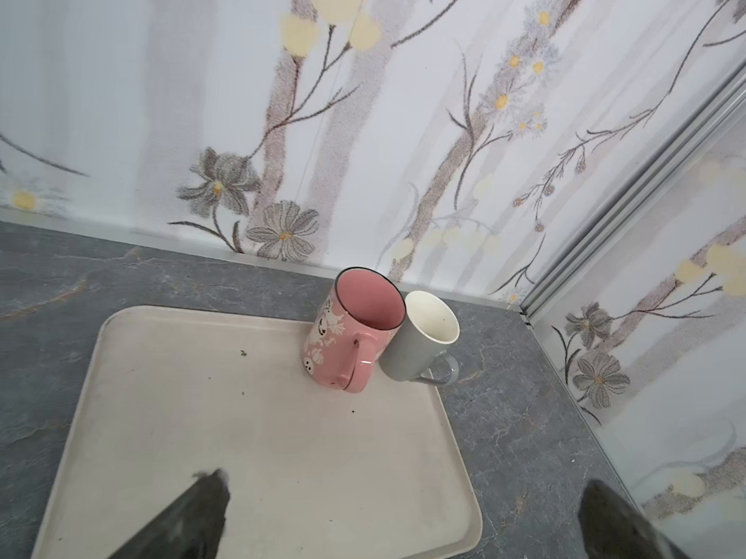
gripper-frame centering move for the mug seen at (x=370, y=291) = 3.2 cm to the left, 10.2 cm down
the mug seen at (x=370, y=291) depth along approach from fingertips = 31.6 cm
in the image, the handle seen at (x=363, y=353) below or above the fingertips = above
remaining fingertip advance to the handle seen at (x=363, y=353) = 22.0 cm
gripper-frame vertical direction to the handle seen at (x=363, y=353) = down
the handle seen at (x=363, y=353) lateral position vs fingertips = 3.3 cm to the left
